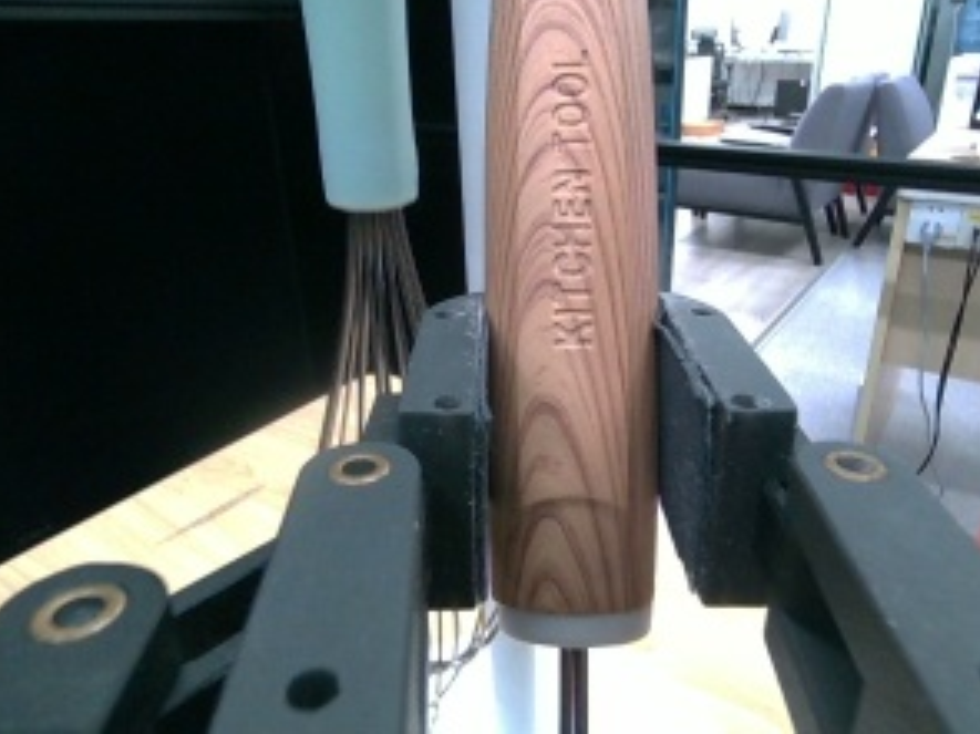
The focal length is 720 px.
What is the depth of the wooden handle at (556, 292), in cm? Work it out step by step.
Actual size ≈ 2.2 cm
Endpoints: (486, 292), (656, 292)
Size in pixels = 656 − 486 = 170 px
Distance = focal length × actual size / size in pixels = 720 × 2.2 / 170 = 9.3 cm
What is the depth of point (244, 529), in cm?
51.6
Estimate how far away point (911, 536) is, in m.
0.062
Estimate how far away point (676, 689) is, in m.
0.371
